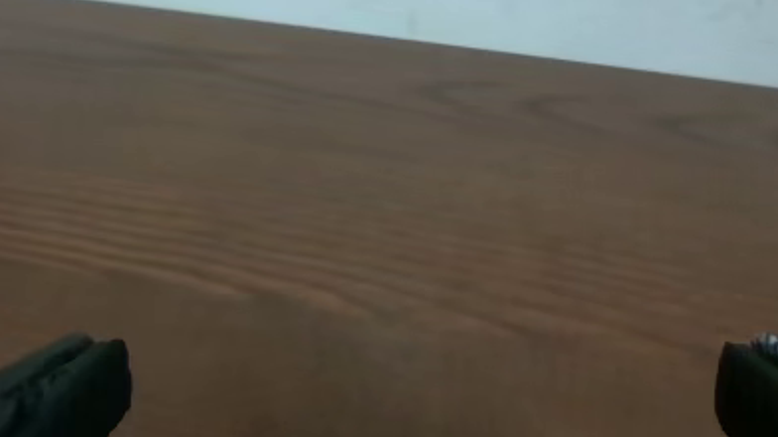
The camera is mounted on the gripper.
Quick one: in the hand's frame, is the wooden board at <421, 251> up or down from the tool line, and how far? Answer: down 142 millimeters
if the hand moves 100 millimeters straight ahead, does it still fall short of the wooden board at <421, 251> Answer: yes
